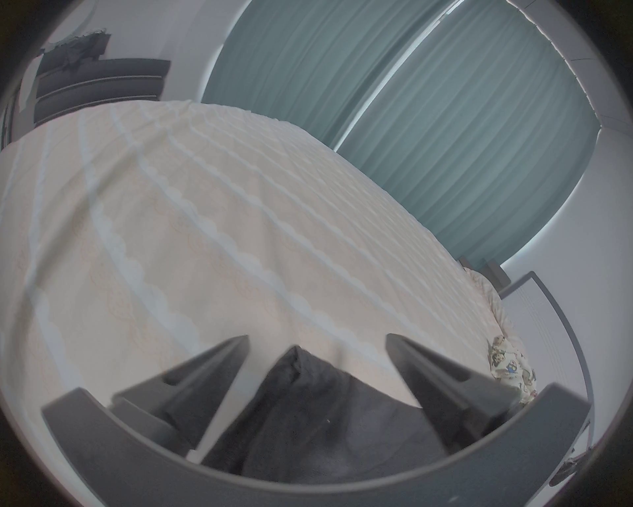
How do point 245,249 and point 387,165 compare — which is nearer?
point 245,249

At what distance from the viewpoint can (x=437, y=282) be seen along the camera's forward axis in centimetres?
41.0

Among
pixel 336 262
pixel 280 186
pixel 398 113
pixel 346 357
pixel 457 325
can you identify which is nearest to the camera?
pixel 346 357

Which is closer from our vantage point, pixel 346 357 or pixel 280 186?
pixel 346 357

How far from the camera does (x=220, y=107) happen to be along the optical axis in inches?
16.61

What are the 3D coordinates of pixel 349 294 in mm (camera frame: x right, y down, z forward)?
(38, 46, 191)

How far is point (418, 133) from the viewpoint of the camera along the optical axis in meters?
0.919

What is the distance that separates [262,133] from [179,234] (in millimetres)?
464

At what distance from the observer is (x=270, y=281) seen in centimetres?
14.6

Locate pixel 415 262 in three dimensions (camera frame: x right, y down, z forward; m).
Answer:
(0.251, 0.023, 0.397)

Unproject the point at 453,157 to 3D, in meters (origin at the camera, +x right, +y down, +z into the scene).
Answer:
(0.973, -0.679, 0.904)

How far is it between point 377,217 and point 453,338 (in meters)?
0.351

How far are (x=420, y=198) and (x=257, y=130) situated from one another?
1.205 m

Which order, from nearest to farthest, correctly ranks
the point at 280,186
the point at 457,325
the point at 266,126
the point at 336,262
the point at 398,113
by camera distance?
the point at 336,262 < the point at 280,186 < the point at 457,325 < the point at 266,126 < the point at 398,113

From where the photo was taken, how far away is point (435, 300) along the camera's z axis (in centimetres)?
32.4

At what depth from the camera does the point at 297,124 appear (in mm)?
1143

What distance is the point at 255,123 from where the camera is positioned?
486mm

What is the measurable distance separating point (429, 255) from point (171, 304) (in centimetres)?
67.9

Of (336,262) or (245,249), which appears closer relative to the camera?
(245,249)

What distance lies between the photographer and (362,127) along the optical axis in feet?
3.357

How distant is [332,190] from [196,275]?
1.160 ft

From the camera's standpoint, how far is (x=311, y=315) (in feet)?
0.482

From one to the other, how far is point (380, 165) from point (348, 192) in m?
0.906
